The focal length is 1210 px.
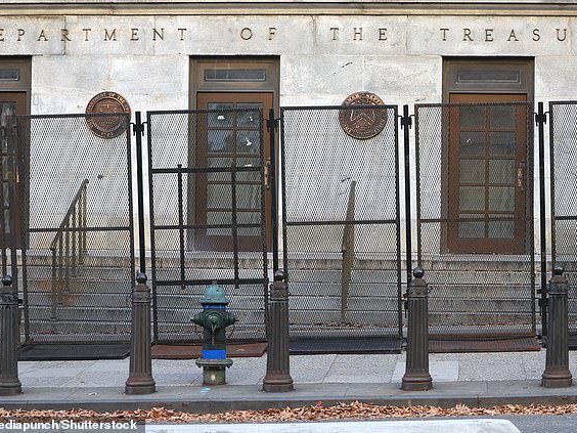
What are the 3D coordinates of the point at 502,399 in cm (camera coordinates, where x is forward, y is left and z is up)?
(1017, -181, -154)

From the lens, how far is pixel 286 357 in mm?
10899

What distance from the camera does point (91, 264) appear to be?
45.6 ft

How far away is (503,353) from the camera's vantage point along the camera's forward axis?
12.7 meters

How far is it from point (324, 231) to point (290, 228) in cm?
39

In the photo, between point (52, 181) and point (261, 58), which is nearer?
point (52, 181)

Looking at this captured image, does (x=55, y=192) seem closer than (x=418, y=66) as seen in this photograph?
Yes

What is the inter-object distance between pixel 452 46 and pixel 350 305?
548 cm

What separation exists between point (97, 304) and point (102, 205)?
3.80ft

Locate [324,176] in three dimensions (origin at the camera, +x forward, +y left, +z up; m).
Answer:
(13.38, -0.40, 0.44)

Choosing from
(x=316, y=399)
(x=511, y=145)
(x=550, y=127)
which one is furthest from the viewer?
(x=511, y=145)

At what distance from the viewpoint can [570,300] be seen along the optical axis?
13515 millimetres

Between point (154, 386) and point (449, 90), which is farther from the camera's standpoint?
point (449, 90)

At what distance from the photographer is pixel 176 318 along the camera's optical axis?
13858mm

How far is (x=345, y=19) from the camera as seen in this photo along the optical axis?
704 inches

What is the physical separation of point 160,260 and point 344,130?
2.71 meters

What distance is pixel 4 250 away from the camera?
1354 cm

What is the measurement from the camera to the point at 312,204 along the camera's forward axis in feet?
43.8

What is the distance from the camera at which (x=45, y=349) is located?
13.6 m

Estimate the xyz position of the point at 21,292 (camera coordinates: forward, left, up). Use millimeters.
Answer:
(14251, 3140, -892)

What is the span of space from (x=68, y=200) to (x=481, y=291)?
194 inches

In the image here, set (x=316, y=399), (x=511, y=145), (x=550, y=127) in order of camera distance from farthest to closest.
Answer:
1. (x=511, y=145)
2. (x=550, y=127)
3. (x=316, y=399)

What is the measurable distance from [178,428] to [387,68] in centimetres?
1297
